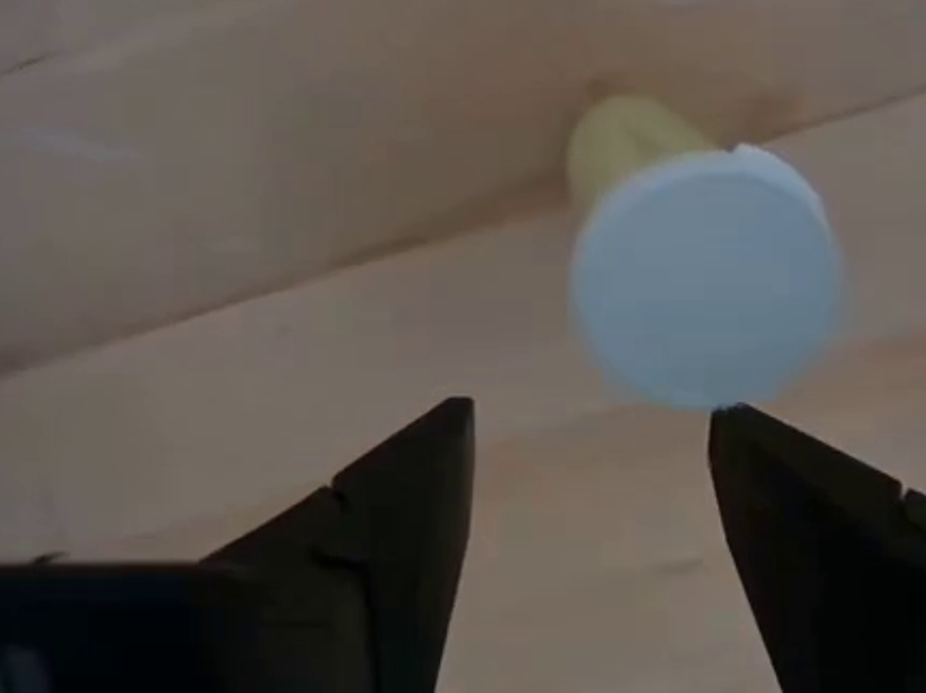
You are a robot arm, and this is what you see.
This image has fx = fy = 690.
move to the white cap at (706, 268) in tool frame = right: 9 millimeters, then up: 33 millimeters, then back: 21 millimeters
